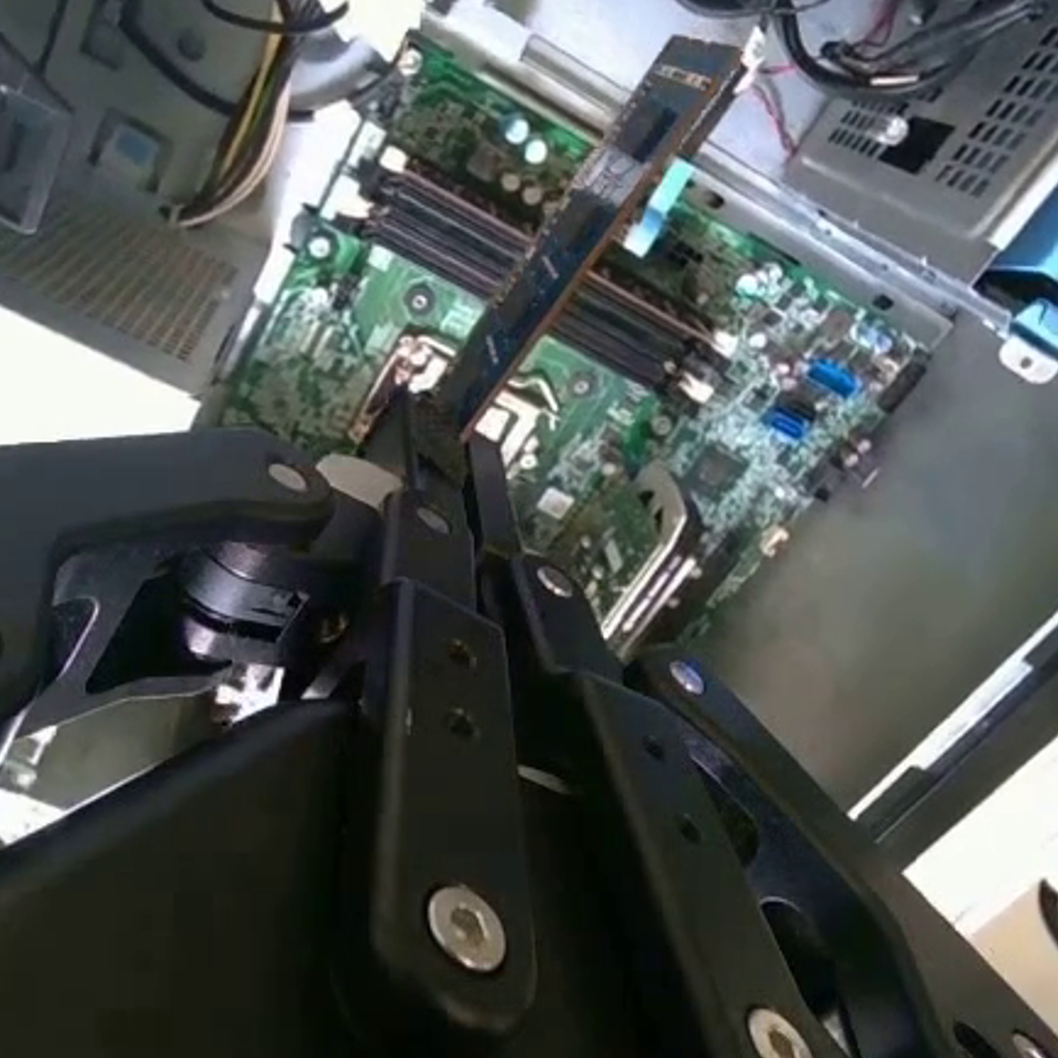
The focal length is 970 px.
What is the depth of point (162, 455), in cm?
10.0
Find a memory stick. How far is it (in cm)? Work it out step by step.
Position in the image: (592, 206)
Opposite edges: (442, 402), (718, 44)
Apparent span = √((718 − 442)² + (402 − 44)²) = 452 px
Physical span ≈ 7.0 cm
Depth = focal length × physical span / apparent span = 970 × 7.0 / 452 = 15.0 cm
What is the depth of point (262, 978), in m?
0.06
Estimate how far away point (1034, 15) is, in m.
0.26
